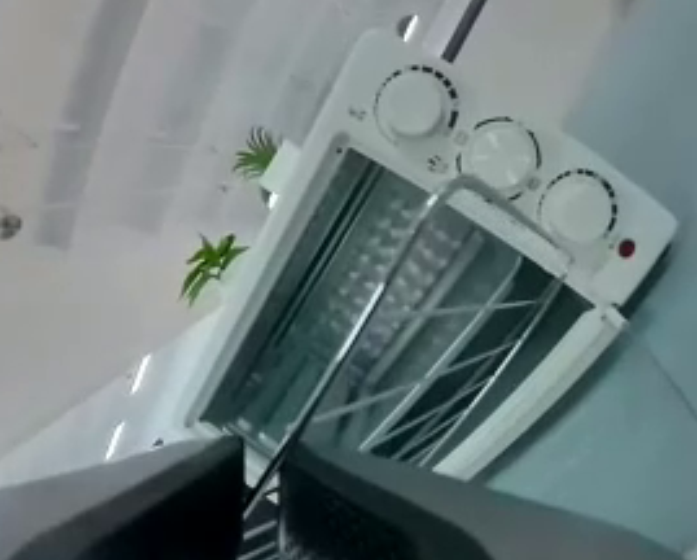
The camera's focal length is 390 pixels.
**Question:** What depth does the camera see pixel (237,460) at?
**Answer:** 9.7 cm

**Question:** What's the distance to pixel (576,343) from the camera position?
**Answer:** 27.3 cm

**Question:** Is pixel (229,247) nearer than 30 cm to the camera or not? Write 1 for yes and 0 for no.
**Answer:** 0

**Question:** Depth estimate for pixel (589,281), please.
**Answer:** 25.7 cm

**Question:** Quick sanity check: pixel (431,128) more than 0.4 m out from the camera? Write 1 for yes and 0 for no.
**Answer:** 0

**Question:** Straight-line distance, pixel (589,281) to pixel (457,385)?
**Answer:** 16.7 cm

